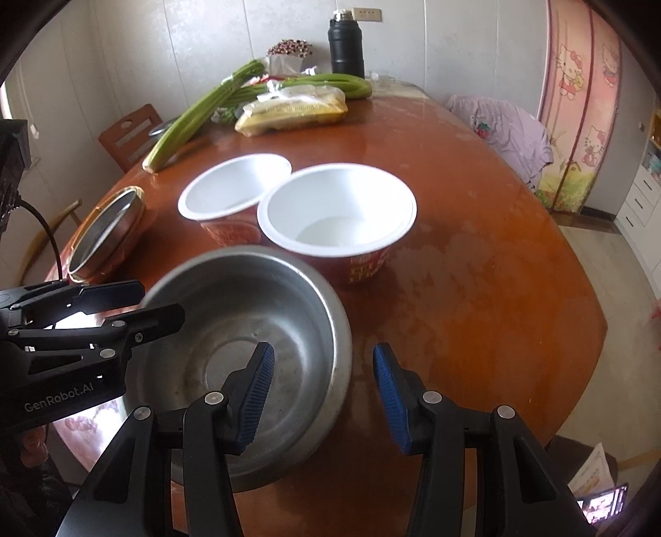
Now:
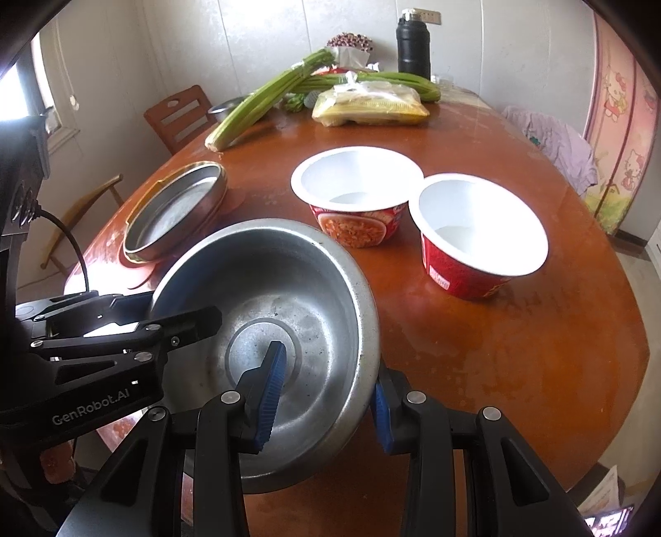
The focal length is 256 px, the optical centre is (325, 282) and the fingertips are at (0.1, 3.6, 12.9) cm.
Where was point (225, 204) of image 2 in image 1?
[142, 224]
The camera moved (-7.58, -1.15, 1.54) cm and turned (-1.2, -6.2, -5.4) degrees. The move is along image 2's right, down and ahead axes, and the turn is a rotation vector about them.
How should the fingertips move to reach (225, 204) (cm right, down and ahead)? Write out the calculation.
Match in image 1: (142, 224)
Lens distortion: too large to triangulate
Estimated depth ≈ 23.3 cm
Right of the camera ≈ -10.0 cm
Down from the camera ≈ -7.8 cm
Offset = (right, down, depth) − fingertips = (-10.0, -7.8, 23.3) − (0.1, 3.6, 12.9) = (-10.1, -11.4, 10.4) cm
Would closing now pinch that exact spot? no
